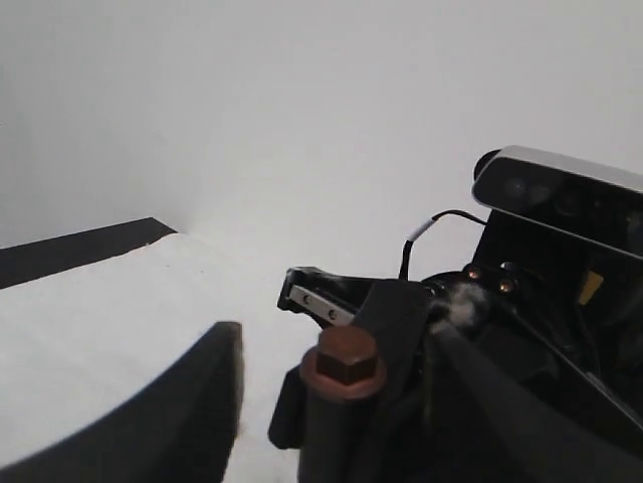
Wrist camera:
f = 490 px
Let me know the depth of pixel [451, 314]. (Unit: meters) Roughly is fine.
0.18 m

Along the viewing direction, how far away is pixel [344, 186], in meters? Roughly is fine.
0.74 m

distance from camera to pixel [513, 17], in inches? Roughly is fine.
23 in

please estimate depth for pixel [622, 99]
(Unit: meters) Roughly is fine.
0.57 m

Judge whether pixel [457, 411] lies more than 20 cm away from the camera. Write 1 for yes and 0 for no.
0

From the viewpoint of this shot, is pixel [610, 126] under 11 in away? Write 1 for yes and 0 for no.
0

